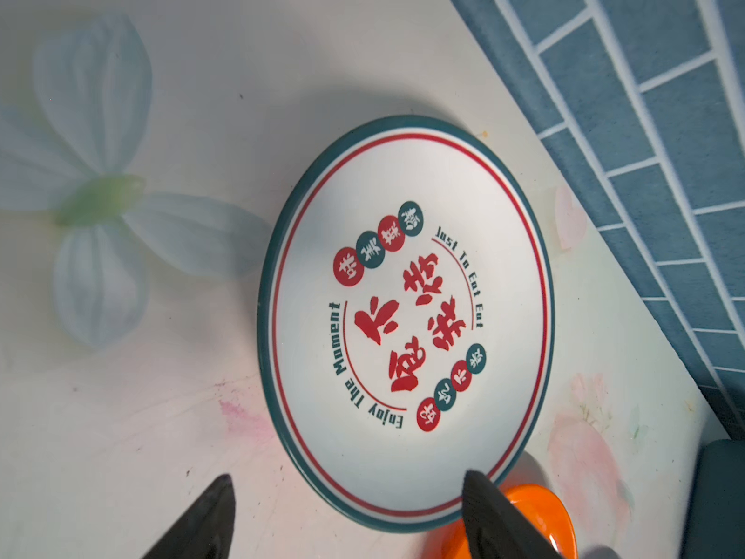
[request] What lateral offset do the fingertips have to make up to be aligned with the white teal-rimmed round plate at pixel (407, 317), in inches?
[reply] right: 1.5
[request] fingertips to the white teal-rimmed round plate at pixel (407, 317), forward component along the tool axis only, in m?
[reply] 0.103
